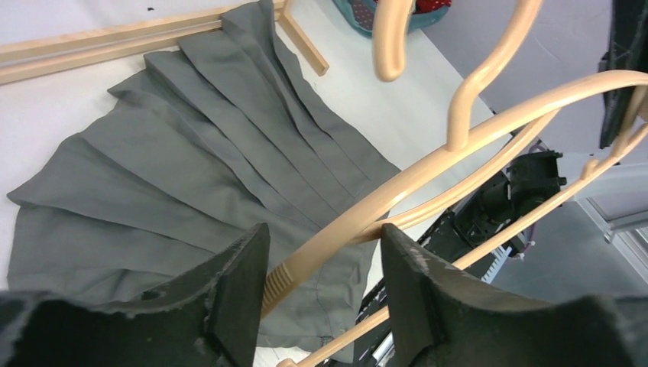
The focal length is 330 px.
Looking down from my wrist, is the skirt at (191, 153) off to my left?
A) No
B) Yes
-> B) Yes
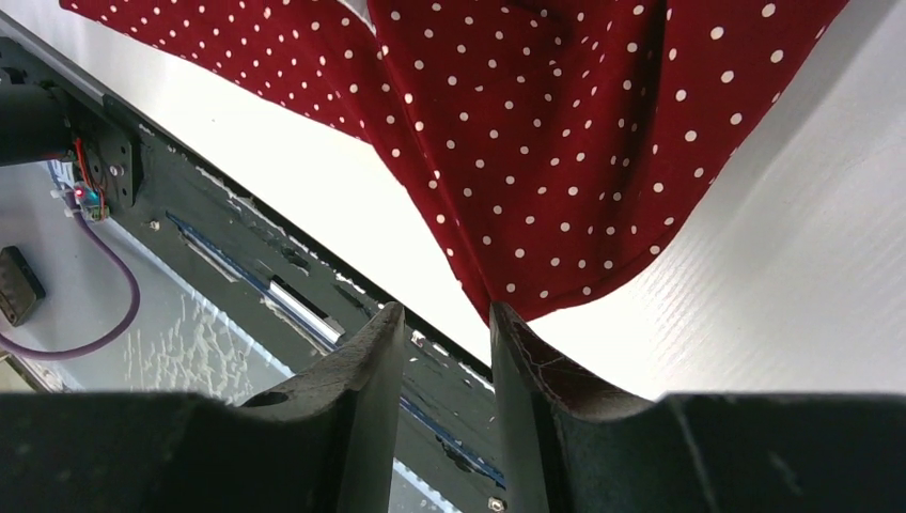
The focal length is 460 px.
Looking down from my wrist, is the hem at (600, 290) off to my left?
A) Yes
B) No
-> B) No
